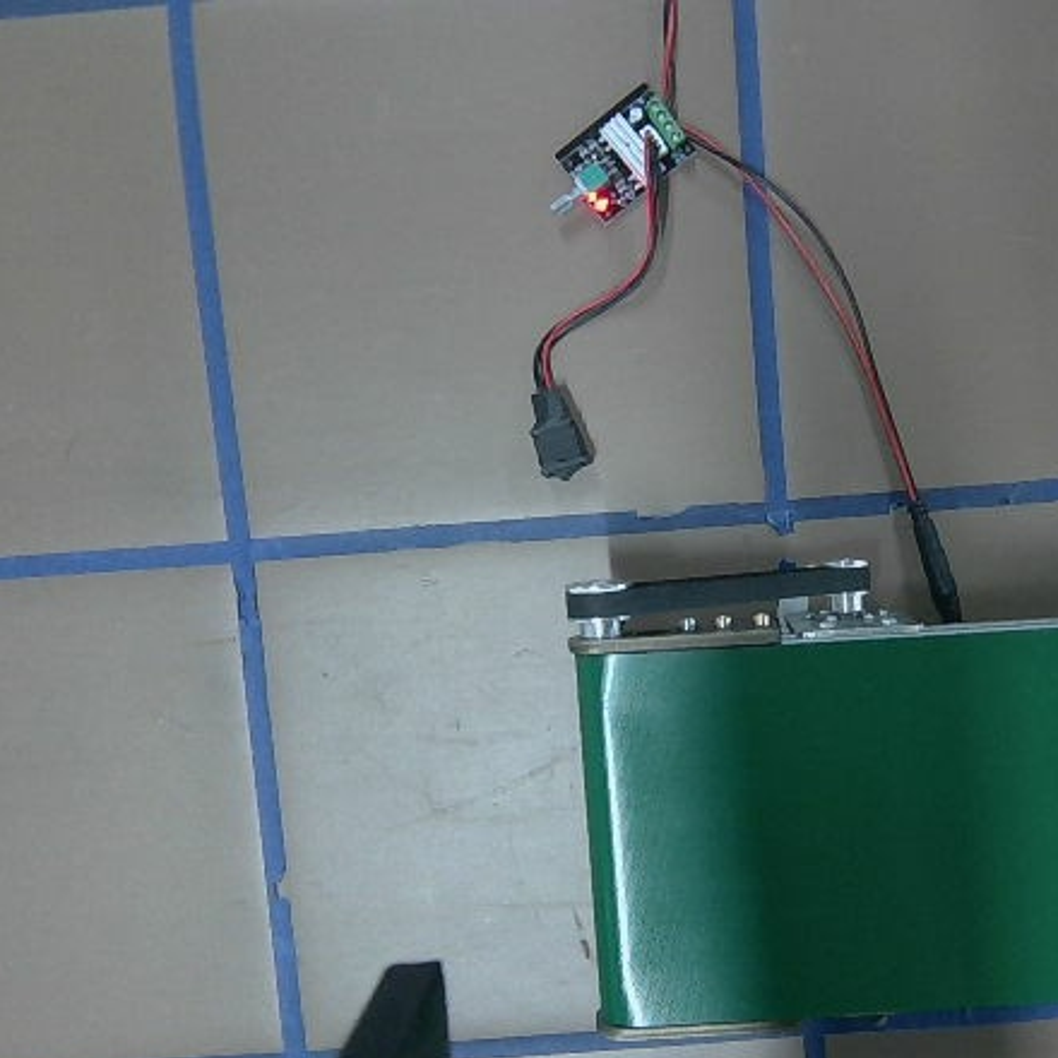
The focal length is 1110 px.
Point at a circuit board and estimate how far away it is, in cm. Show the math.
Location: (602, 157)
Opposite edges: (566, 201), (673, 115)
Apparent span = sqrt((673 - 566)^2 + (201 - 115)^2) = 137 px
Physical span: about 5.8 cm
Distance = focal length * physical span / apparent span = 1110 * 5.8 / 137 = 47.0 cm
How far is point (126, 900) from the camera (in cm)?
51.2
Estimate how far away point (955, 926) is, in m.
0.435
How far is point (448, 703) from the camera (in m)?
0.503
